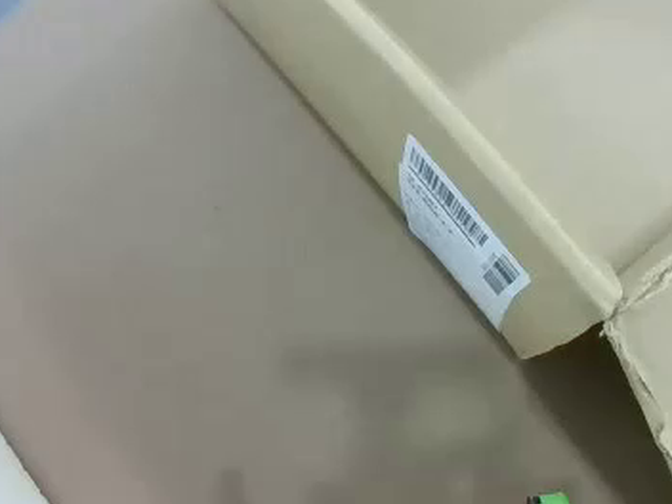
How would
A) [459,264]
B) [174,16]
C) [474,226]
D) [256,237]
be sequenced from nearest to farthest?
[474,226], [459,264], [256,237], [174,16]

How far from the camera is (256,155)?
0.952 ft

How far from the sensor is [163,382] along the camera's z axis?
275mm

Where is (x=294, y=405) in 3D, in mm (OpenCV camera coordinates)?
(-16, 61, 268)

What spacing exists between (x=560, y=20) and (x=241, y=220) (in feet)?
0.544

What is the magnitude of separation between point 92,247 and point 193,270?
0.049m

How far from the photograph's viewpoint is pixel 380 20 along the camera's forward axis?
0.295m

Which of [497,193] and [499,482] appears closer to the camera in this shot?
[497,193]

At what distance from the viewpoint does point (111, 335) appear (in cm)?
28.2

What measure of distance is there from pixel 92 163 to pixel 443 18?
0.553ft

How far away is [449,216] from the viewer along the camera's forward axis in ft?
0.674

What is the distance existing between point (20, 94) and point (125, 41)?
5.8 centimetres

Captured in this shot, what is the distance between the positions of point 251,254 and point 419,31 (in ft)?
0.398

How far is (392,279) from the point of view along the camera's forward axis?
0.898 feet

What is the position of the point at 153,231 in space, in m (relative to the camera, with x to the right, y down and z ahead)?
(-0.078, -0.010, 0.288)

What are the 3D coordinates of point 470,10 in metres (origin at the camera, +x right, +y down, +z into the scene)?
(0.059, -0.108, 0.292)

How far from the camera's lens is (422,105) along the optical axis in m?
0.161

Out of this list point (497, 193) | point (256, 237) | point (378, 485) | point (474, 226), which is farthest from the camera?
point (256, 237)

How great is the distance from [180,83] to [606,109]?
186 millimetres

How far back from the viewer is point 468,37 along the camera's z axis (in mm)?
289

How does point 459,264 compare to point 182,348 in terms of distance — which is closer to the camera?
point 459,264

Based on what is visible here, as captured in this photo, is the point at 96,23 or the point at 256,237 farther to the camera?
the point at 96,23

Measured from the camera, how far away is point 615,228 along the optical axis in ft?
0.875
